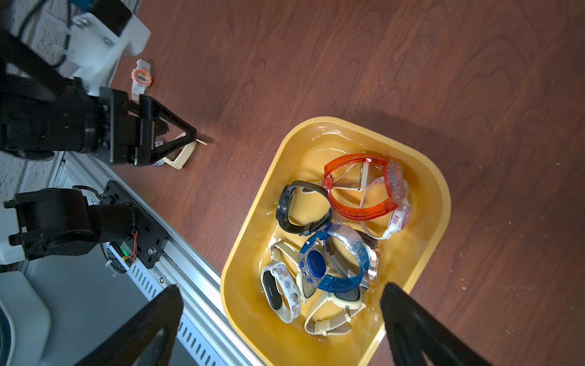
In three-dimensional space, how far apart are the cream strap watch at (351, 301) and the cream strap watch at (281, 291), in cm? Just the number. 9.0
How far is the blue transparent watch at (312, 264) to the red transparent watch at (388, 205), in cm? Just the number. 10.4
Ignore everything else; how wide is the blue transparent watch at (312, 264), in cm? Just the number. 7.7
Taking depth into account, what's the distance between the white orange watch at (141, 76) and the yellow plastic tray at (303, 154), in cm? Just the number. 36.3
